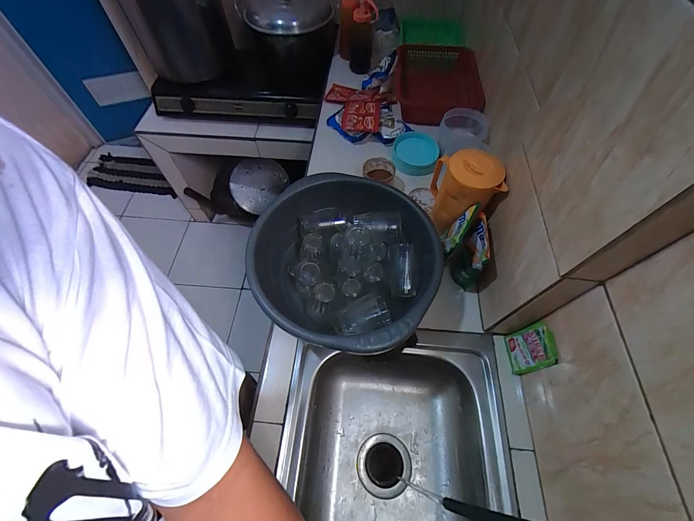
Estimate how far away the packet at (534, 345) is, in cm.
55.4
